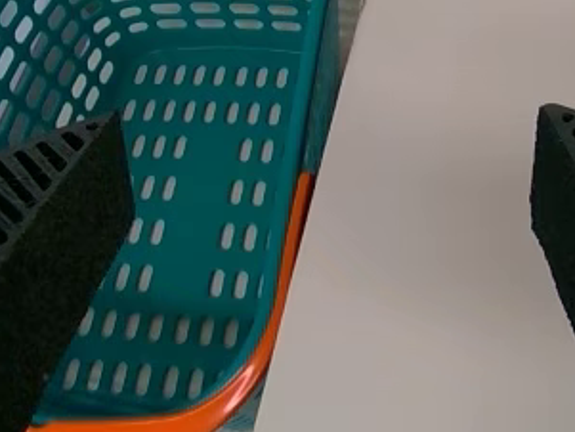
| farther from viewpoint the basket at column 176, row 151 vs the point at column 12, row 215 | the basket at column 176, row 151 |
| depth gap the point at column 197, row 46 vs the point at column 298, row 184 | 301 millimetres |
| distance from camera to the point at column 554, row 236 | 120 millimetres |
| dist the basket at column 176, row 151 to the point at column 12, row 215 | 523 millimetres |
